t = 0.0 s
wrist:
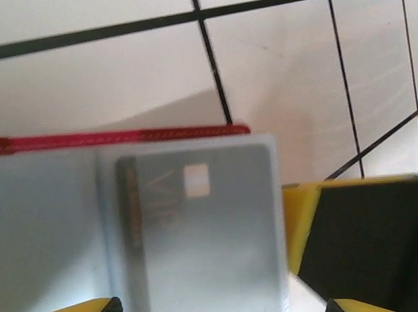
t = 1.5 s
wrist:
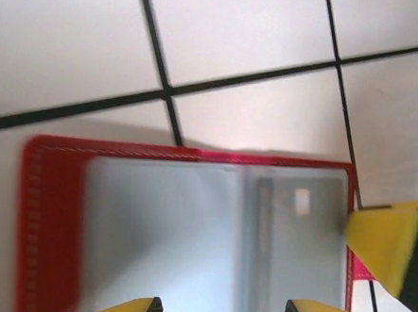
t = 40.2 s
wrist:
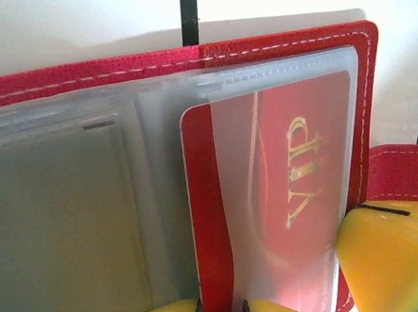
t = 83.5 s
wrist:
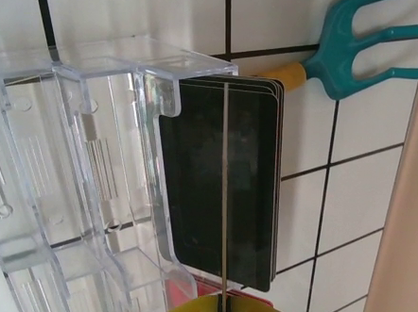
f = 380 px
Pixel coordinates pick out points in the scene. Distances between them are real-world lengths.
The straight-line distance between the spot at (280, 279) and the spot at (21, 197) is 24 cm.
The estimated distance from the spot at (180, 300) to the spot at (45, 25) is 15 cm.
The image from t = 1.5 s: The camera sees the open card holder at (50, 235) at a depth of 11 cm.
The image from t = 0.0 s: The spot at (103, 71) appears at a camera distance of 13 cm.
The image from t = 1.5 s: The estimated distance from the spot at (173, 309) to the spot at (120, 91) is 8 cm.
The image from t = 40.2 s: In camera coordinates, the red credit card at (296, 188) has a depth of 10 cm.
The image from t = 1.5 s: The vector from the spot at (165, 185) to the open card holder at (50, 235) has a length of 4 cm.
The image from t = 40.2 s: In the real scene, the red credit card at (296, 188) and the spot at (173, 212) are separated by 4 cm, point to point.
